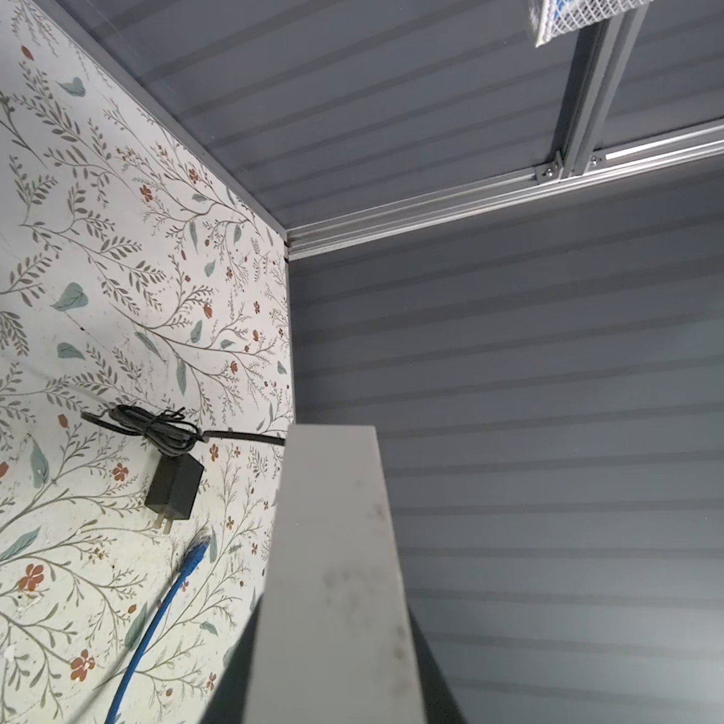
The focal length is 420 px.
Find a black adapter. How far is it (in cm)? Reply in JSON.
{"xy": [178, 475], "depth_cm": 38.3}
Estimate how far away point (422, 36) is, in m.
0.421
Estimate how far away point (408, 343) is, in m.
0.705
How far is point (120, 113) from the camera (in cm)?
39.1
